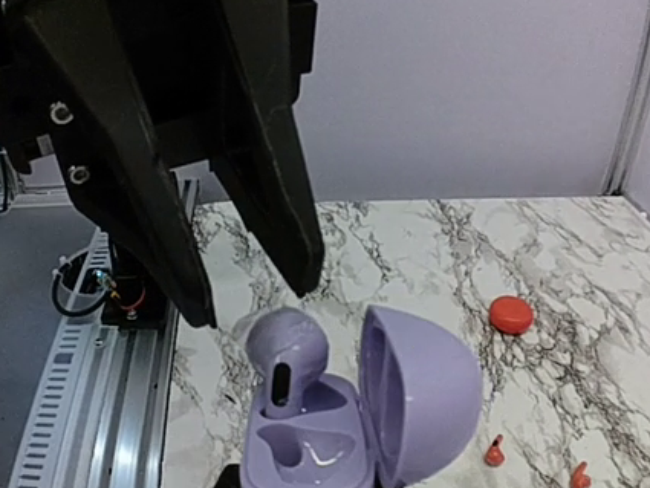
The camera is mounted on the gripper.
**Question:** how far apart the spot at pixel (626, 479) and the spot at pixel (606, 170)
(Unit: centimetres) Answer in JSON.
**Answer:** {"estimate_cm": 64.8}

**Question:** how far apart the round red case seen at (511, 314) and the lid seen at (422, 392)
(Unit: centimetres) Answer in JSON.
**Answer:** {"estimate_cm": 49.8}

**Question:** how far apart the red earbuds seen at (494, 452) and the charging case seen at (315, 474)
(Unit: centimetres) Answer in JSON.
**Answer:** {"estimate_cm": 37.9}

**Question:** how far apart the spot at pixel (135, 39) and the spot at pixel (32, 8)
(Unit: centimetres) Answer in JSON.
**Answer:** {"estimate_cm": 3.1}

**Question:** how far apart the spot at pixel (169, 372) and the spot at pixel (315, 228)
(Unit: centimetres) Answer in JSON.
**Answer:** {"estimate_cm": 41.0}

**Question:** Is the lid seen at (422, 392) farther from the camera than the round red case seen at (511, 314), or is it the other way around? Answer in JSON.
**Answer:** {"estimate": "round red case"}

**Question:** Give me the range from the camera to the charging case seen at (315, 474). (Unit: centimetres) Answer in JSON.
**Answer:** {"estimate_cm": 7.4}

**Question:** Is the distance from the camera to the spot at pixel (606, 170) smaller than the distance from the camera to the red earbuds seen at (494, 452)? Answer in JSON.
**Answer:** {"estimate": false}

